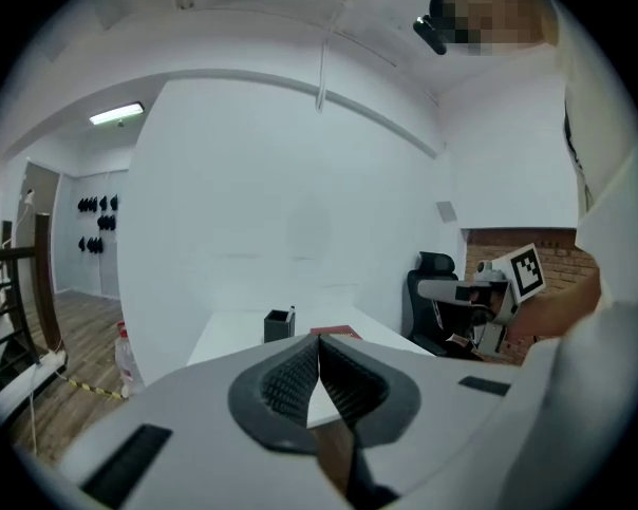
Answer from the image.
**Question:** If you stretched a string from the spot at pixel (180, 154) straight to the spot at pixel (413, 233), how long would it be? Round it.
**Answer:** It comes to 1.56m.

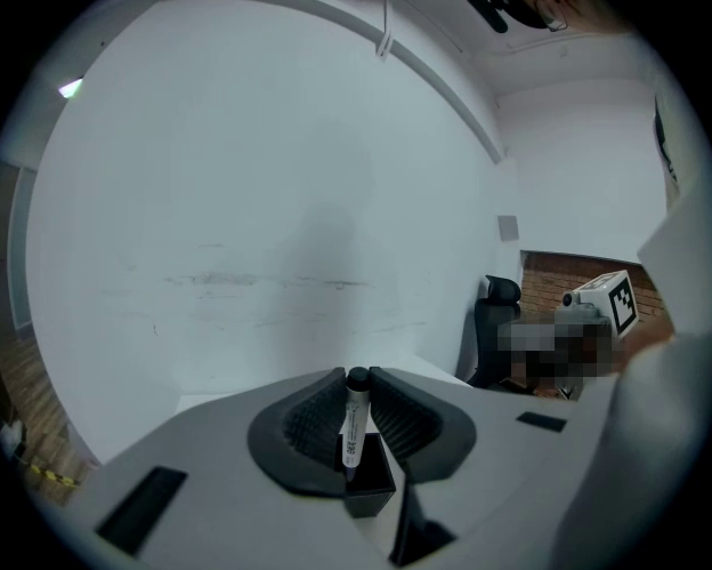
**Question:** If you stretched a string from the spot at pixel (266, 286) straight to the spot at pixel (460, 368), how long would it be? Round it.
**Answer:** It comes to 1.27m.

